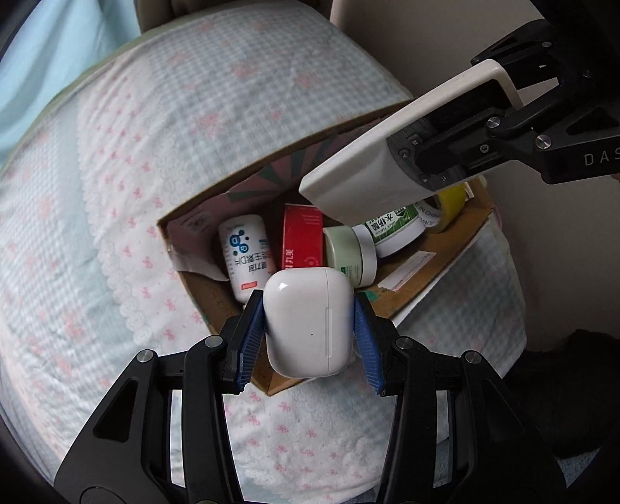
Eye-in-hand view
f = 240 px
Estimate how far from the lens pixel column 338, row 135 is. (in mm) A rough figure will do.
approx. 218 mm

Tell me the distance from the viewpoint to pixel column 468, row 77. (in mm) A rough figure will do.
approx. 68 mm

Where along the depth axis is pixel column 270, row 371, counting from the camera in mm? A rough figure will do.
approx. 192 mm

